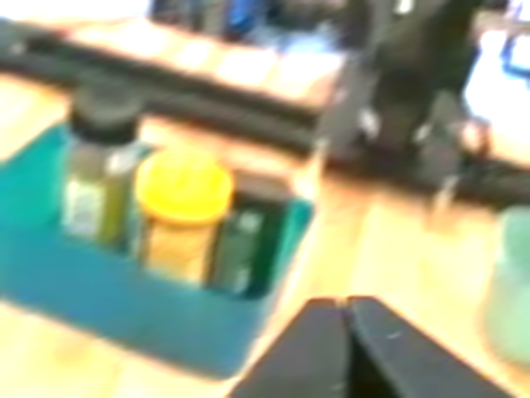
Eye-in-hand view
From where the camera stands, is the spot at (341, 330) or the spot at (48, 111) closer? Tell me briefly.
The closer one is the spot at (341, 330).
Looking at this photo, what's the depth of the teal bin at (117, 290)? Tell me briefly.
Somewhere near 46.8 centimeters.
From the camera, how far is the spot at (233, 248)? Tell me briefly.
Its depth is about 52.2 centimeters.
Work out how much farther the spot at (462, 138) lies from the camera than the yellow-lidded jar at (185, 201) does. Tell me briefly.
Roughly 25.6 centimeters farther from the camera.
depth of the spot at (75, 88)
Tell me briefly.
Roughly 74.2 centimeters from the viewpoint.
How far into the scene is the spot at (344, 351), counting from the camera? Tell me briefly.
Around 8.8 centimeters.
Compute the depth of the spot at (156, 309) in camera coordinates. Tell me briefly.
I'd estimate 46.6 centimeters.
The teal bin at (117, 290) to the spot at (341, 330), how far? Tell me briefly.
roughly 38.6 centimeters
